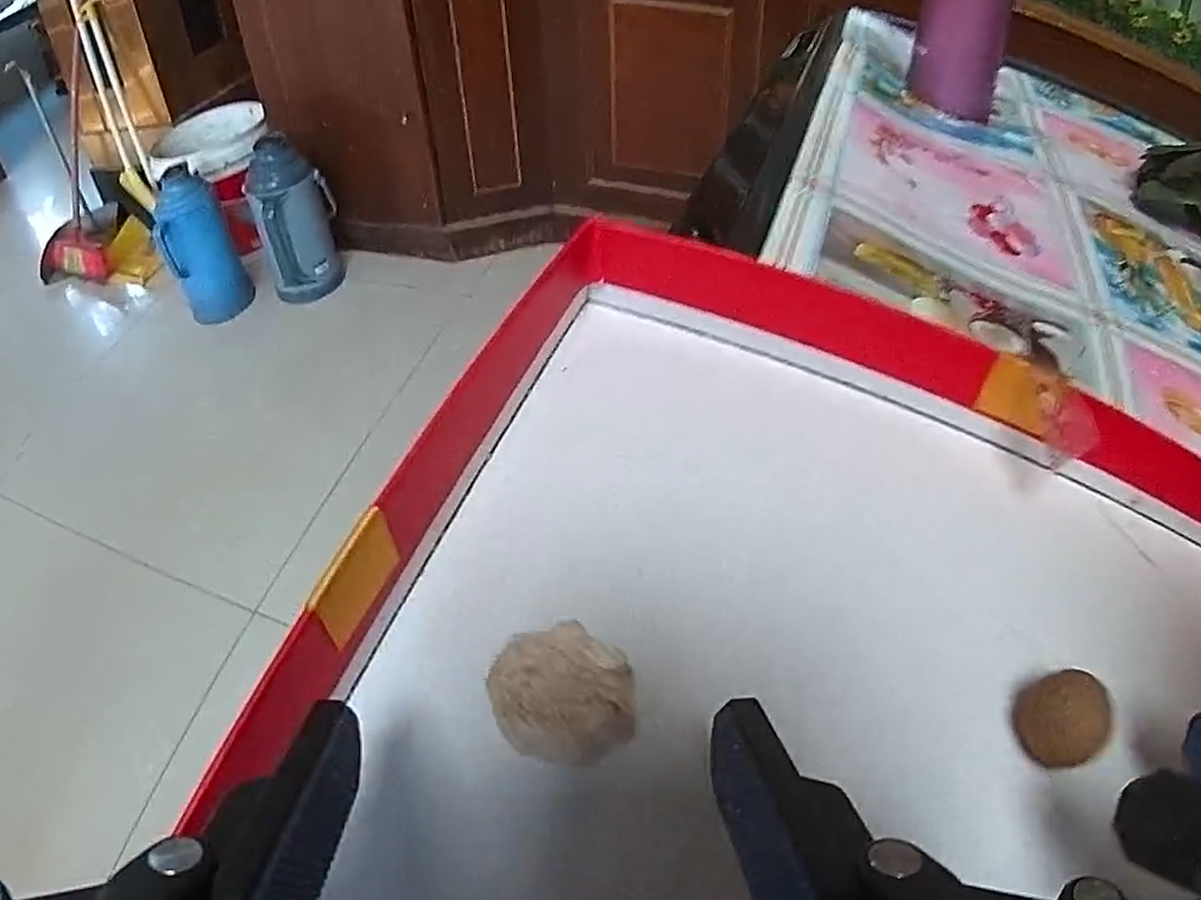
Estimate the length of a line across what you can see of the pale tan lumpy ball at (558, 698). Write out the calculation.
Real size: about 2.6 cm
Opposite edges: (495, 716), (633, 677)
Size in pixels = sqrt((633 - 495)^2 + (716 - 677)^2) = 143 px
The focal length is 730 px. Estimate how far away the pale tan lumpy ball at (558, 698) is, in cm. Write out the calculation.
Distance = focal length * real size / size in pixels = 730 * 2.6 / 143 = 13.3 cm
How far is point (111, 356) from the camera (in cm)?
145.2
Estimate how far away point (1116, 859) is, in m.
0.116
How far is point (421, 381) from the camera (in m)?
1.318
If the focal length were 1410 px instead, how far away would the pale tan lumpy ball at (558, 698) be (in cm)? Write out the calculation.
Distance = focal length * real size / size in pixels = 1410 * 2.6 / 143 = 25.6 cm
